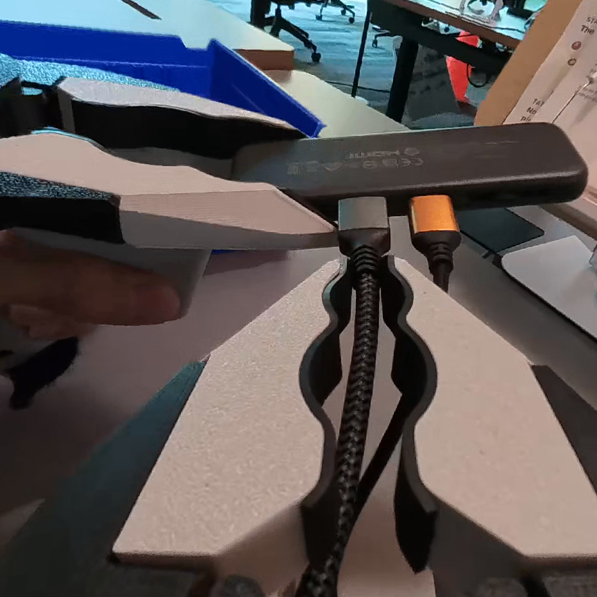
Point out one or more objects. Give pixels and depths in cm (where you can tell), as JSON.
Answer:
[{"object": "braided cable", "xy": [356, 394]}, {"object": "silver plug", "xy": [363, 217], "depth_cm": 15.6}, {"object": "orange plug", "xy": [433, 220], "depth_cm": 15.3}]

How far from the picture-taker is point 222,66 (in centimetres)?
49.4

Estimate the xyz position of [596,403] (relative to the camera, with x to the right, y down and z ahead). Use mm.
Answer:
(203, 70, 321)

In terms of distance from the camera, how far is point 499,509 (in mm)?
65

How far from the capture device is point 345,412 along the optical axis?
4.72 inches

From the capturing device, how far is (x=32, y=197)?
0.466 feet

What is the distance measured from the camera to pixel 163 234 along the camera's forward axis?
6.03 inches

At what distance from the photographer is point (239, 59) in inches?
18.10

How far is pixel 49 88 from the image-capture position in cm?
19.5

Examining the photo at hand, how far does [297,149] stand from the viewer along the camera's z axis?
18.6 cm

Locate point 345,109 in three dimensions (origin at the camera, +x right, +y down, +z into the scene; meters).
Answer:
(0.076, -0.268, 0.736)

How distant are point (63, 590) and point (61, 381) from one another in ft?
0.815
